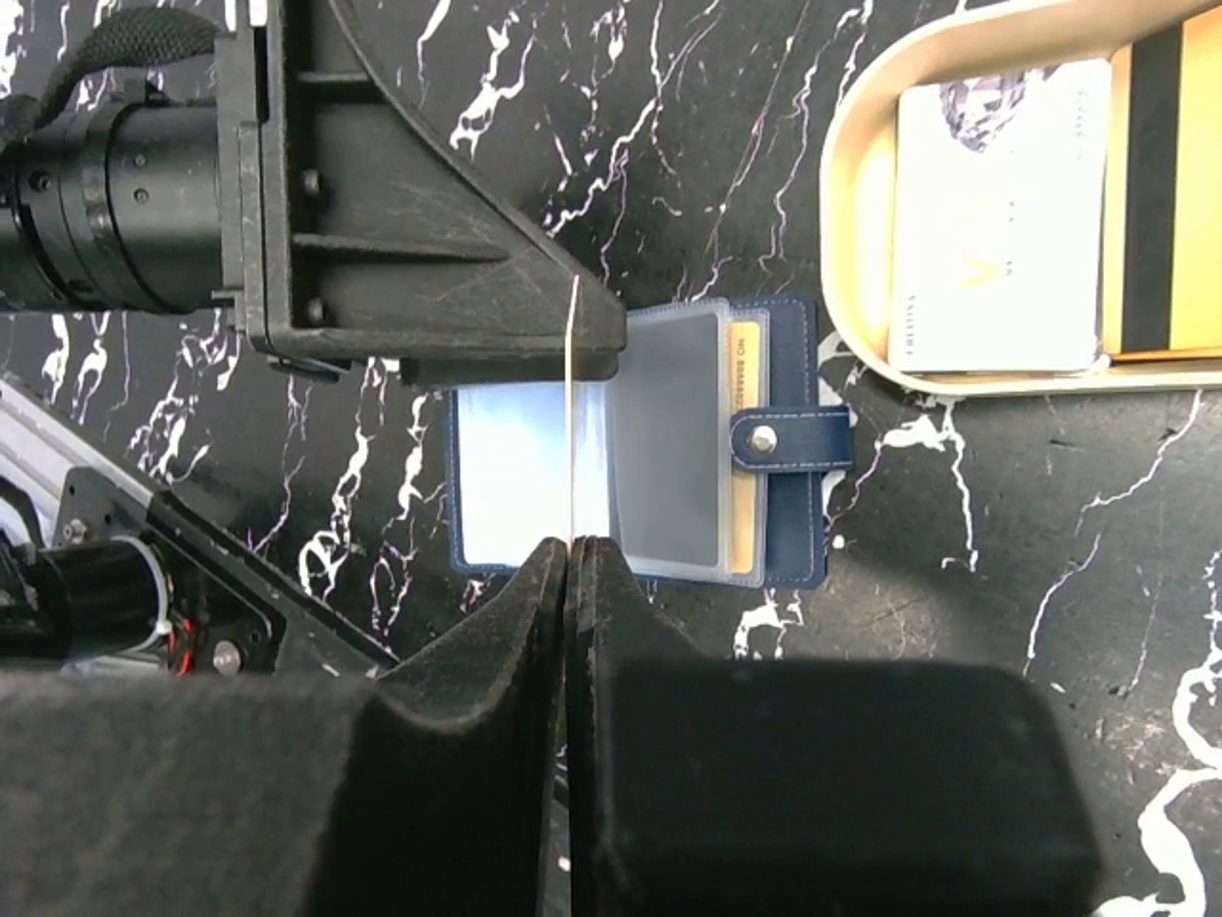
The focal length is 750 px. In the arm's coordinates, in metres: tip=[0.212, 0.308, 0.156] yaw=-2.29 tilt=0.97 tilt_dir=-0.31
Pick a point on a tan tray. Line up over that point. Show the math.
Tan tray: at (1024, 33)
Going straight down, the gripper lands at: (749, 510)
Gap right in the image ≈ 0.080 m
Gap up in the image ≈ 0.134 m
Image right, in the arm's axes = (cos(yaw), sin(yaw)) = (cos(-2.29), sin(-2.29)) = (-0.659, -0.752)
Image up, in the arm's axes = (-sin(yaw), cos(yaw)) = (0.752, -0.659)
Move = gap right × image right + gap up × image up = 0.080 × (-0.659, -0.752) + 0.134 × (0.752, -0.659) = (0.048, -0.148) m
Target = tip + move = (0.212, 0.308) + (0.048, -0.148) = (0.260, 0.160) m
Length of the move = √(0.048² + (-0.148)²) = 0.156 m
Lined up before moving (within 0.02 m)? 0.156 ≥ 0.02, so no
